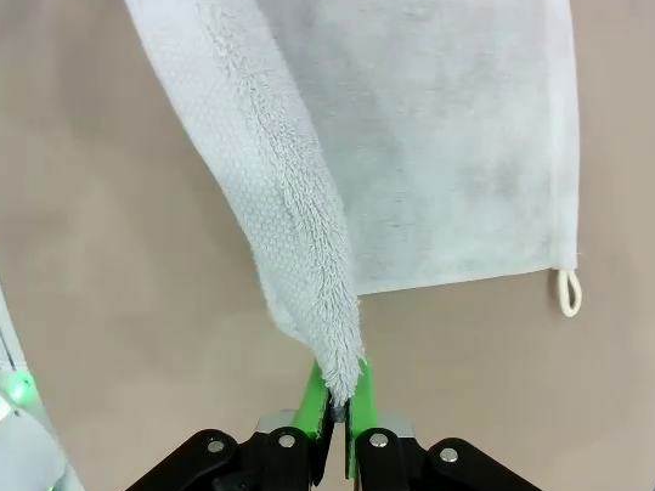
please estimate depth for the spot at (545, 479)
Depth: 32.2 centimeters.
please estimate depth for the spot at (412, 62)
Depth: 22.4 centimeters.
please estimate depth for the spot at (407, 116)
Depth: 23.3 centimeters.
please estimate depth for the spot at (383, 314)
Depth: 26.8 centimeters.
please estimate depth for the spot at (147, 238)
Depth: 25.2 centimeters.
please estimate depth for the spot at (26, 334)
Depth: 27.0 centimeters.
